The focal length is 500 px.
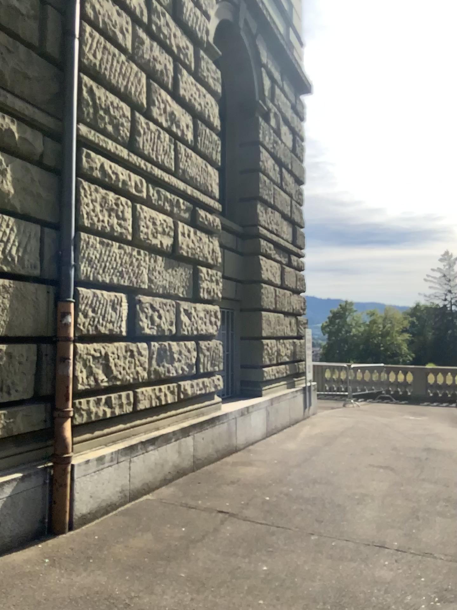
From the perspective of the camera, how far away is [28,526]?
12.9 ft

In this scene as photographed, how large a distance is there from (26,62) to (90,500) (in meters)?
3.82

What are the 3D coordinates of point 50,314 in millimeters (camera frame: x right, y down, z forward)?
(-1526, 139, 4320)

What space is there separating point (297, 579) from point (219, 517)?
1175 mm

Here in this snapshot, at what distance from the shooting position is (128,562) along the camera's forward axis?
3627mm

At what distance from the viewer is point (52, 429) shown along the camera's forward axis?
13.8 ft

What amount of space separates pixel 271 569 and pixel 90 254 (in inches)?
122

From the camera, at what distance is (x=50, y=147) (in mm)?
4527

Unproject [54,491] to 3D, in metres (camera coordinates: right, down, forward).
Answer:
(-1.43, 1.59, 4.15)

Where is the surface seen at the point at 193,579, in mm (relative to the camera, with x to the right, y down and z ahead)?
(-239, 1929, 3459)

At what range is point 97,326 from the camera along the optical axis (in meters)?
4.82

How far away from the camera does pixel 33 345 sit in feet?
13.7

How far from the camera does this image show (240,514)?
4.57 meters

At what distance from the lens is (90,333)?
15.5 ft

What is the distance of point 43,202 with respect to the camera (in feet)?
14.3
